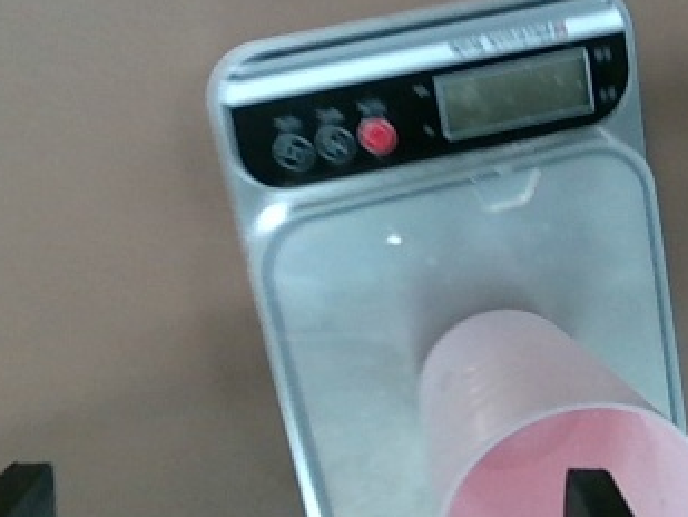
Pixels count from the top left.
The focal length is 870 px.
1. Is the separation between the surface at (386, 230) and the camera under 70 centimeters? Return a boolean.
true
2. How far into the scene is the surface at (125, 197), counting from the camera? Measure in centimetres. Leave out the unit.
31.5
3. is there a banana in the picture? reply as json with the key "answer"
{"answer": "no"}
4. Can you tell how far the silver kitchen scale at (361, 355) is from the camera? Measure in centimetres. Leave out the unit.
31.0
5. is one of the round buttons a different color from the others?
yes, one of the buttons is red.
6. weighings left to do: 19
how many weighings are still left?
19 weighings
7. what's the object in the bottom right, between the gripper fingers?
a pink cup
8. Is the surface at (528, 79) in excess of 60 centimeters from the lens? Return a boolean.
false
